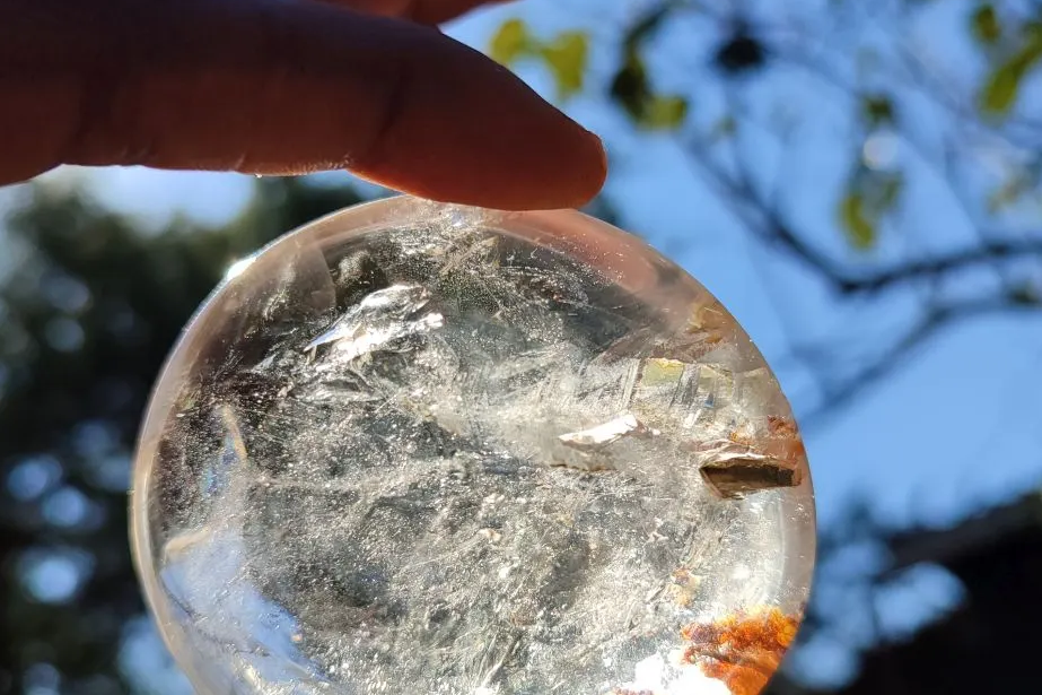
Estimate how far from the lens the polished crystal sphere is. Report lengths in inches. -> 5.3
